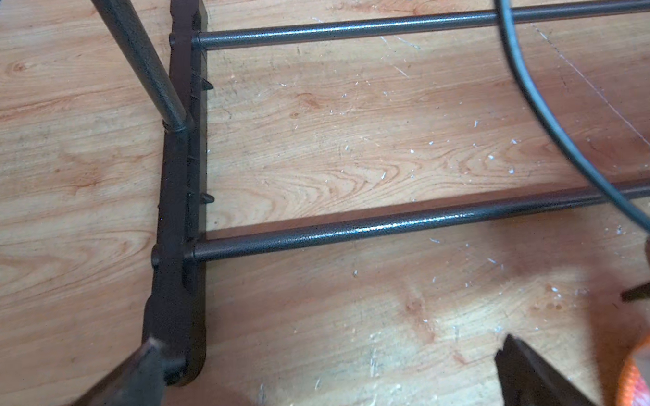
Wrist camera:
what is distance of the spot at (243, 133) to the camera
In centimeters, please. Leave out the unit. 26.5
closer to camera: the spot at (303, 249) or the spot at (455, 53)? spot at (303, 249)
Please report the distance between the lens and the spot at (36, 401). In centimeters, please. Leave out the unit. 18.8
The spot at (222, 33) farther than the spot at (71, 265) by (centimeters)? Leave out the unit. 7.0
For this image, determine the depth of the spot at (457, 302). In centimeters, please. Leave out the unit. 21.8
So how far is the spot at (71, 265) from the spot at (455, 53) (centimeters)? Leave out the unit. 35.8
